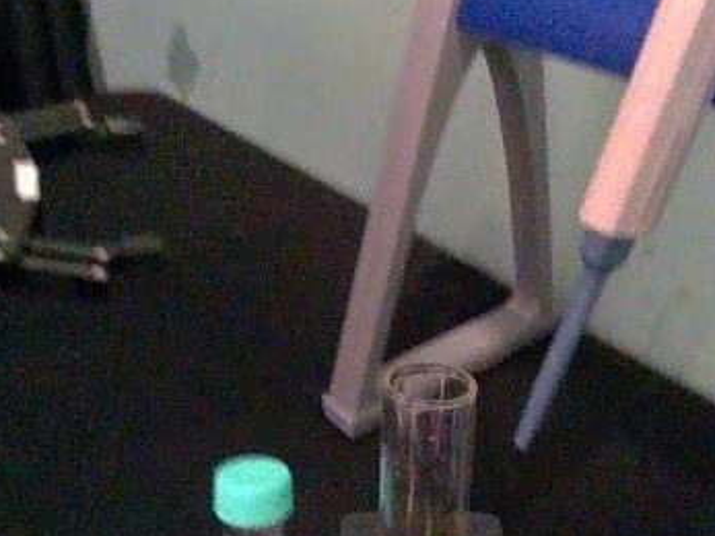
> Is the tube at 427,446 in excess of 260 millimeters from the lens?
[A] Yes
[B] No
[B]
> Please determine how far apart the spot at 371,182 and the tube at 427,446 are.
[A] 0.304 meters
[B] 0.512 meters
[B]
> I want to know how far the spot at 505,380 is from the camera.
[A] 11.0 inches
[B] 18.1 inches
[B]
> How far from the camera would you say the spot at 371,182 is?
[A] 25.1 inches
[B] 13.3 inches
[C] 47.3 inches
[A]
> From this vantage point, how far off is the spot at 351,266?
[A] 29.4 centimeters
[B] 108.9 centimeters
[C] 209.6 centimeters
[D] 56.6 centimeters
[D]
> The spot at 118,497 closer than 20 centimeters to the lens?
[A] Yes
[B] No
[B]
